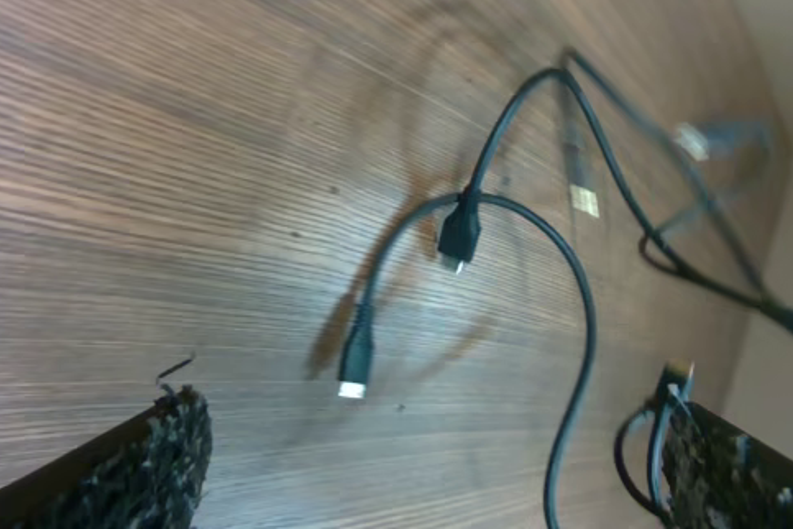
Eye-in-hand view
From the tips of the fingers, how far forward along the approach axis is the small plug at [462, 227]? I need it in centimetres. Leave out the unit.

20.5

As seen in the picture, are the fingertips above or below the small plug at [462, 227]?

below

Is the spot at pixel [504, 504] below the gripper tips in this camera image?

yes

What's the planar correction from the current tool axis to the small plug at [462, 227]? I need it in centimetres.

right by 1.0; down by 5.8

